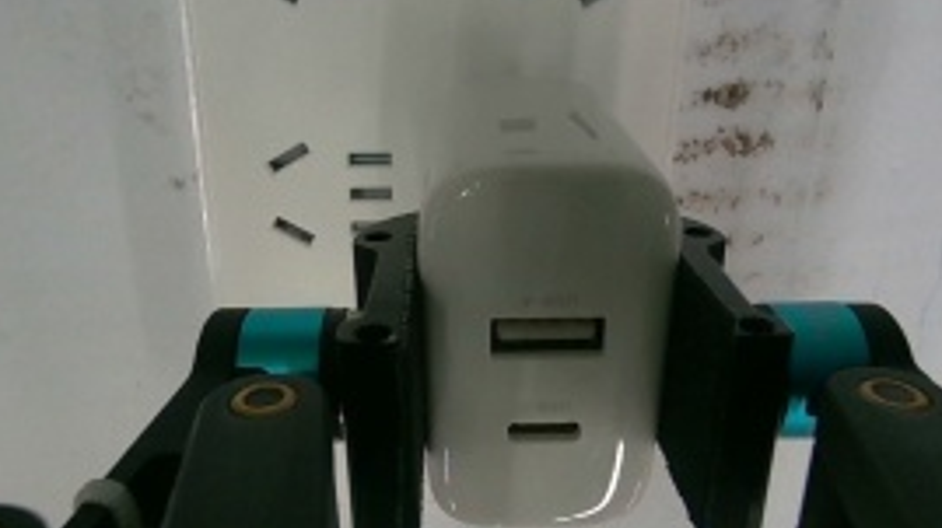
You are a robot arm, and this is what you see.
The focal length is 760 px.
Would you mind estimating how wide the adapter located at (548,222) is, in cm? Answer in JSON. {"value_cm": 3.0}
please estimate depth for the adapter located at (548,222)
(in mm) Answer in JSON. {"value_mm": 89}
